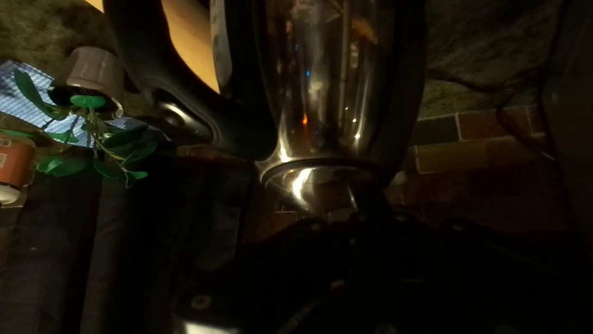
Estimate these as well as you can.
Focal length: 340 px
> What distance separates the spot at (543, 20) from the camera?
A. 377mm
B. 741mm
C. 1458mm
A.
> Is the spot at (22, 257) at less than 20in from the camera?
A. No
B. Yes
A.
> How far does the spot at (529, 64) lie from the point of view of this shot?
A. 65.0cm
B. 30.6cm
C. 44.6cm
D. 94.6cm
C.
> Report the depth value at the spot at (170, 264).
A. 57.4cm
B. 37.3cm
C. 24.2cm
A.
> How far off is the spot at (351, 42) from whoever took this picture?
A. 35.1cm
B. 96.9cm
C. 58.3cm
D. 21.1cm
D.
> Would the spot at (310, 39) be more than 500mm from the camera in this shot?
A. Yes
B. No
B.
